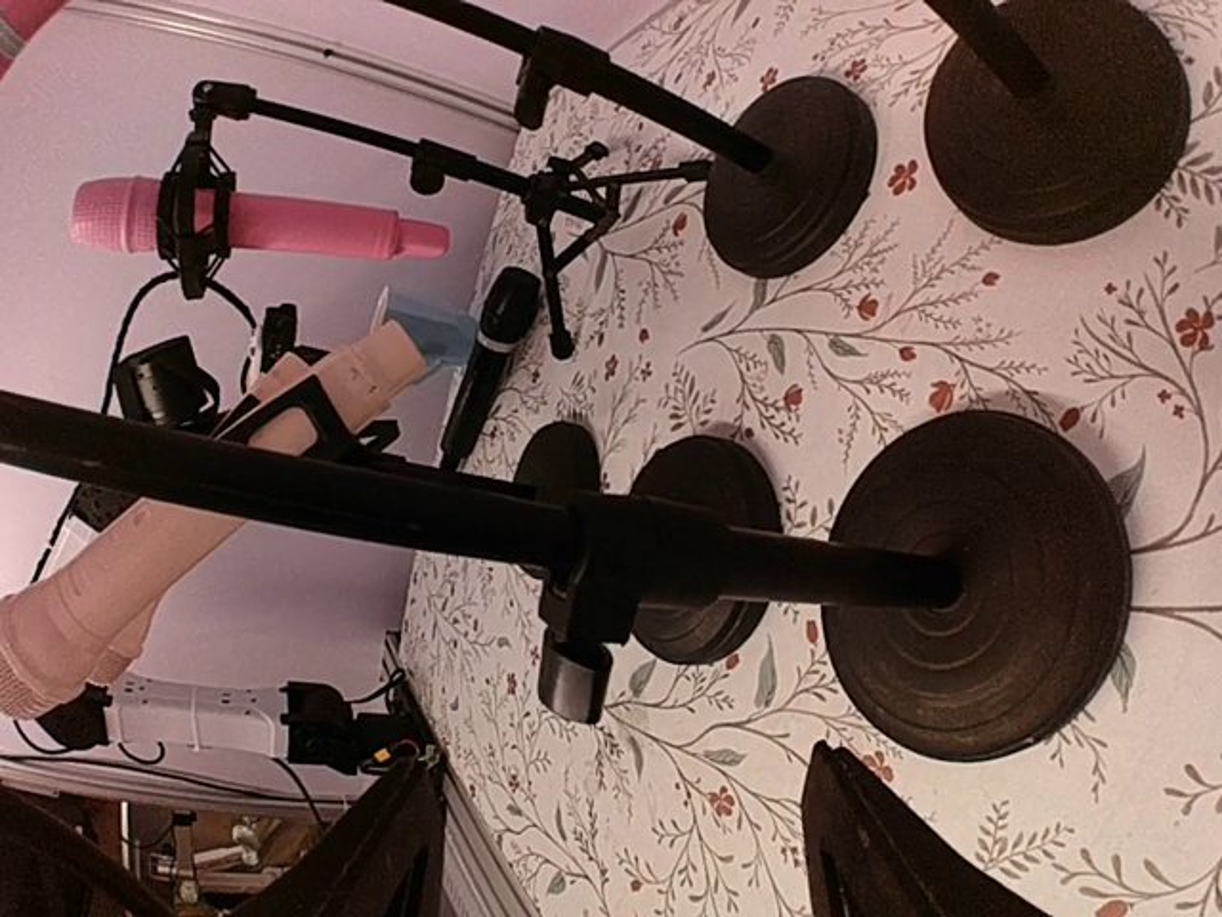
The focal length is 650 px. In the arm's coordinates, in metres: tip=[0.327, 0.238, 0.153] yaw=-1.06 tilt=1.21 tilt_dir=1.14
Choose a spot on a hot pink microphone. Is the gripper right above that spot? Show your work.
Hot pink microphone: at (111, 209)
Spot straight below the gripper: (1004, 719)
Offset right in the picture: about -0.211 m
Offset up in the picture: about 0.243 m
Picture right, in the arm's axes = (cos(yaw), sin(yaw)) = (cos(-1.06), sin(-1.06)) = (0.489, -0.872)
Picture up, in the arm's axes = (-sin(yaw), cos(yaw)) = (0.872, 0.489)
Move = offset right * picture right + offset up * picture up = -0.211 * (0.489, -0.872) + 0.243 * (0.872, 0.489) = (0.109, 0.303) m
New position = tip + move = (0.327, 0.238) + (0.109, 0.303) = (0.436, 0.541) m
Length of the move = sqrt(0.109^2 + 0.303^2) = 0.322 m
Lined up (within 0.02 m)? 0.322 >= 0.02, so no
